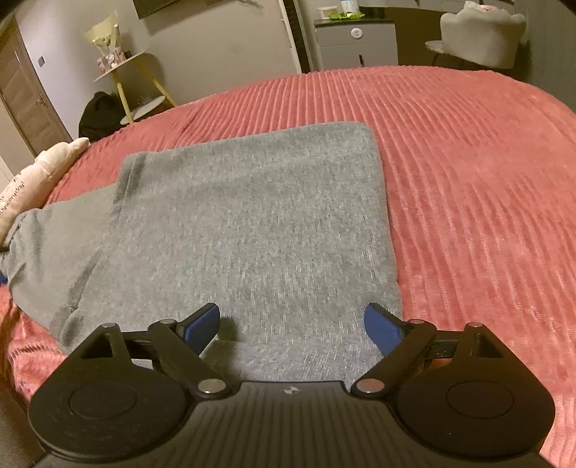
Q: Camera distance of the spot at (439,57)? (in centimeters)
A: 109.5
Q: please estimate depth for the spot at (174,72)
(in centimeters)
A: 173.5
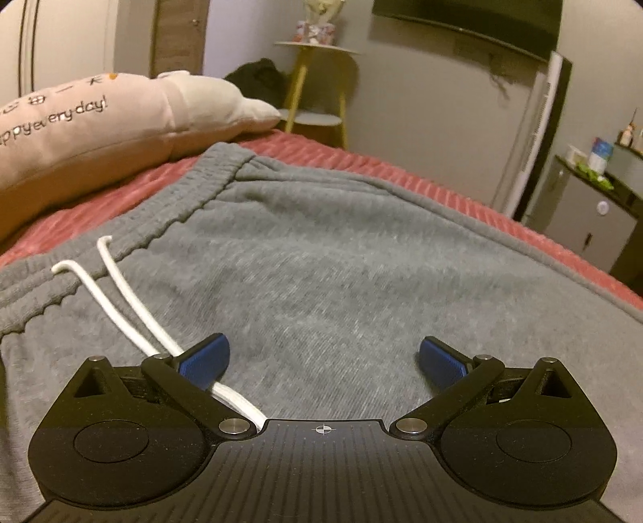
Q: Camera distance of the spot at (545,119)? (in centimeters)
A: 111.2
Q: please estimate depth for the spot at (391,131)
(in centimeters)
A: 191.4
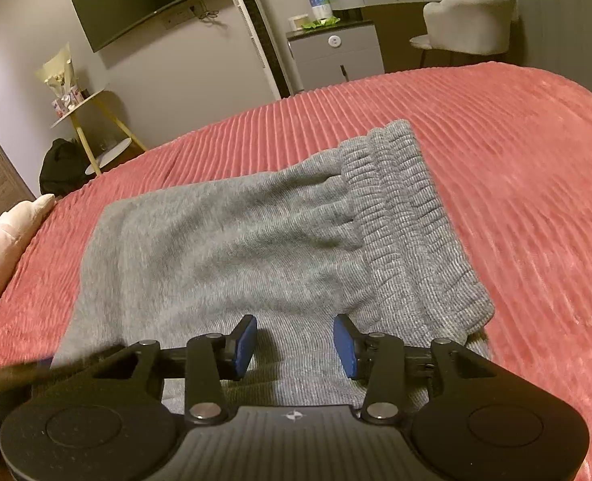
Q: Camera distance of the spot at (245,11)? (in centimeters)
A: 128.9
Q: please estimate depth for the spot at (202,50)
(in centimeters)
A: 167.1
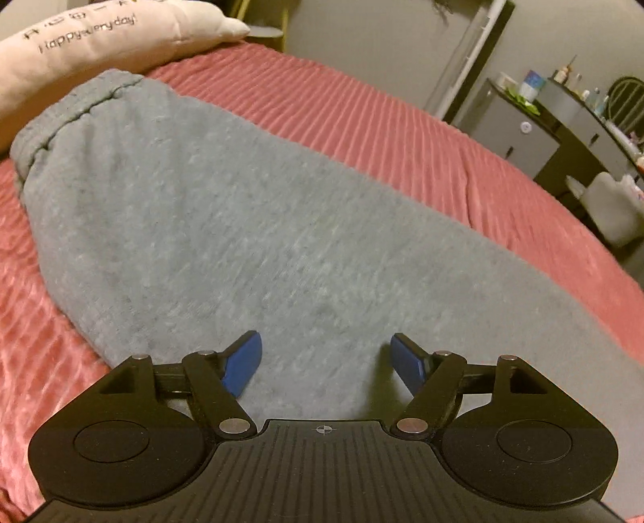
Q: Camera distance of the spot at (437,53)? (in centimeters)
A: 148.8
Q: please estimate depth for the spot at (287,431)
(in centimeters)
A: 6.1
